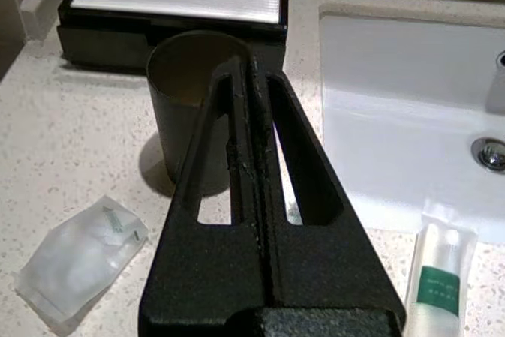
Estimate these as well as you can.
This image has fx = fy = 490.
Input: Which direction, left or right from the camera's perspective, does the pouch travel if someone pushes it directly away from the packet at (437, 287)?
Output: left
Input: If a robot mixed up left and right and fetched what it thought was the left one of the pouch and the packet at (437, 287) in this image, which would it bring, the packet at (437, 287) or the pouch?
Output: the packet
